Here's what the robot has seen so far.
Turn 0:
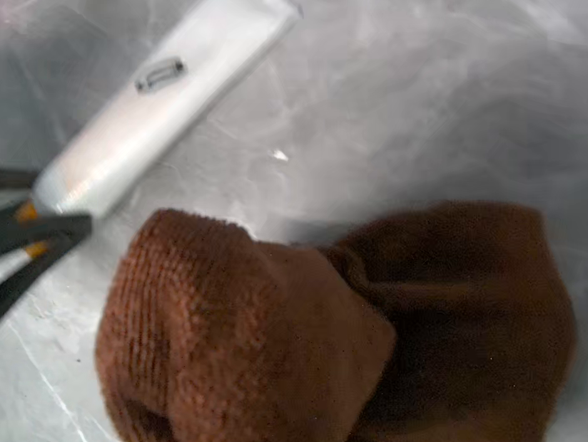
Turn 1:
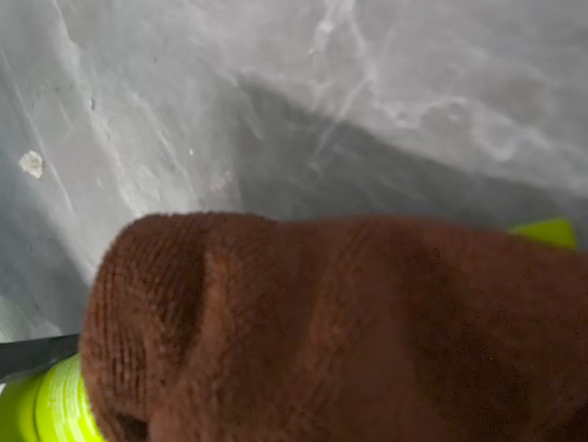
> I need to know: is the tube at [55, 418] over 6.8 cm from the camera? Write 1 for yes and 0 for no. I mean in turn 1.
1
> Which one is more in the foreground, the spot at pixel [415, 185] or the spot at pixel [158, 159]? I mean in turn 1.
the spot at pixel [415, 185]
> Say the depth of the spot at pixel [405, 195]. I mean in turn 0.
17.1 cm
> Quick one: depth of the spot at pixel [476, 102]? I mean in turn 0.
16.4 cm
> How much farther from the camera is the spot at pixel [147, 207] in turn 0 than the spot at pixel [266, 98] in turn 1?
13.3 cm
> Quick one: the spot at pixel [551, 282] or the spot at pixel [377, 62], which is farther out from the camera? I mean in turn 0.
the spot at pixel [377, 62]
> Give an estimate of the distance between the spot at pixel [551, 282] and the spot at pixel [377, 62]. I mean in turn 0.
9.2 cm
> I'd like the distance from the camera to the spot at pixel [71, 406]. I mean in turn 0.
23.5 cm
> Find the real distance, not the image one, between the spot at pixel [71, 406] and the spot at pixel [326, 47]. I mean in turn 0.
23.4 cm
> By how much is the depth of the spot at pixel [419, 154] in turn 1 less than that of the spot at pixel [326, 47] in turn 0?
10.6 cm
